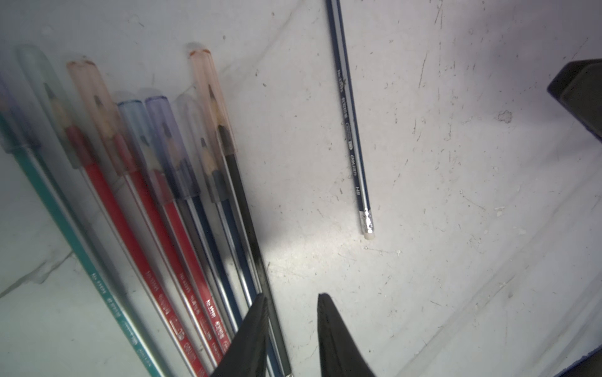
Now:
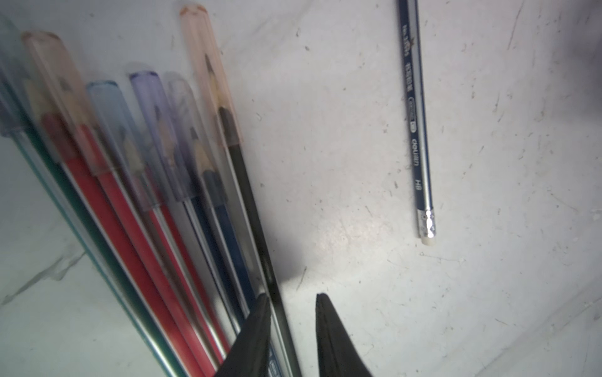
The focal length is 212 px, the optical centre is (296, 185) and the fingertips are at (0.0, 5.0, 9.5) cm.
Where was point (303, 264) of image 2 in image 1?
[267, 260]
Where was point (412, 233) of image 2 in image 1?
[356, 230]
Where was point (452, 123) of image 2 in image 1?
[382, 142]
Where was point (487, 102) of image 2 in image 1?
[407, 126]
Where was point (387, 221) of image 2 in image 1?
[335, 221]
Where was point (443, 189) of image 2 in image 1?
[379, 194]
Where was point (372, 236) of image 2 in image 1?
[324, 234]
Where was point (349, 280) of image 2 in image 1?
[306, 272]
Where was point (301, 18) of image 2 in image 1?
[259, 62]
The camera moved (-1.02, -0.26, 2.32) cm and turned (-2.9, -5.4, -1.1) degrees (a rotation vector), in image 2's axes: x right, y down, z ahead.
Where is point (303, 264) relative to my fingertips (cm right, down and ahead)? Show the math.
In image 1: (267, 260)
Lens distortion: small
Corrected for the turn = (267, 260) rotated by (2.9, 5.4, 1.1) degrees = (286, 247)
Parallax in x = 286 - 303 = -17 px
Pixels from centre = 286 - 296 = -10 px
Depth = (focal length * move right - pixels from centre * move ahead) / parallax = (212 * (-1.02) - (-10) * 2.32) / (-17) = (-216.24 - (-23.2)) / (-17) = -193.04 / (-17) = 11.4 cm
Right of the camera ≈ 0.4 cm
Down from the camera ≈ 3.9 cm
Offset = (right, down, depth) - fingertips = (0.4, 3.9, 11.4) - (0.0, 5.0, 9.5) = (0.4, -1.1, 1.9) cm
Would the fingertips close on that exact spot? no
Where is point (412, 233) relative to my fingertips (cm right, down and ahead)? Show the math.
In image 1: (356, 230)
Lens distortion: small
Corrected for the turn = (356, 230) rotated by (2.9, 5.4, 1.1) degrees = (377, 221)
Parallax in x = 377 - 412 = -35 px
Pixels from centre = 377 - 296 = 81 px
Depth = (focal length * move right - pixels from centre * move ahead) / parallax = (212 * (-1.02) - 81 * 2.32) / (-35) = (-216.24 - 187.92) / (-35) = -404.16 / (-35) = 11.5 cm
Right of the camera ≈ 6.3 cm
Down from the camera ≈ 2.4 cm
Offset = (right, down, depth) - fingertips = (6.3, 2.4, 11.5) - (0.0, 5.0, 9.5) = (6.3, -2.6, 2.0) cm
Would the fingertips close on that exact spot? no
